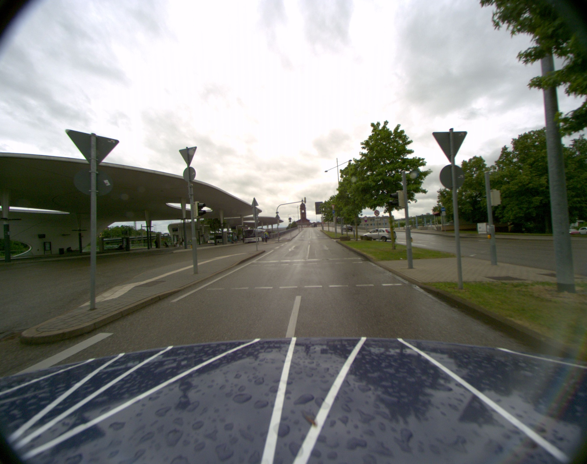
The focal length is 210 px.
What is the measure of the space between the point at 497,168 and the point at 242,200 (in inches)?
1510

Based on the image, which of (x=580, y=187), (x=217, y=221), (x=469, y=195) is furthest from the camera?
(x=217, y=221)

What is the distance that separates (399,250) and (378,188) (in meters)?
4.07

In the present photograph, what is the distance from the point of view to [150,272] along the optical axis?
9996 mm

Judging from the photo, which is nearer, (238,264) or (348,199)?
(238,264)

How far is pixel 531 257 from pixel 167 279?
53.7 ft

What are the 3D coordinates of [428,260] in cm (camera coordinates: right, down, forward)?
(642, 127, 990)

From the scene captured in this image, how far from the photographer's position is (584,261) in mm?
8525

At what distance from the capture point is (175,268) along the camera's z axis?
10419 millimetres

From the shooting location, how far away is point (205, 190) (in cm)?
2497

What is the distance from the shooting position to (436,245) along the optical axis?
1705 centimetres

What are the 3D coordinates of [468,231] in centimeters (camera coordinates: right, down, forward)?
(2529, -40, 3001)

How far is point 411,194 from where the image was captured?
12.7 metres

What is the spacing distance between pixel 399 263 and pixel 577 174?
27.2 m

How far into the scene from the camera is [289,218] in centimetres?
4055

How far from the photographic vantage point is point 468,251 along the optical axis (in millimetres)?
12727

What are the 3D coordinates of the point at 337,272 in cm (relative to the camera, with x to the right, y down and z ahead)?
(168, 151, 818)

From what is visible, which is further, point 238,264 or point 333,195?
point 333,195

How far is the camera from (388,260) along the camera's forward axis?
399 inches

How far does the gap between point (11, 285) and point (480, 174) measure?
42607mm

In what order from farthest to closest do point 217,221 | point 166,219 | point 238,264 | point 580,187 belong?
point 217,221
point 166,219
point 580,187
point 238,264

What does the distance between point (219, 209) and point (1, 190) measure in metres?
23.2
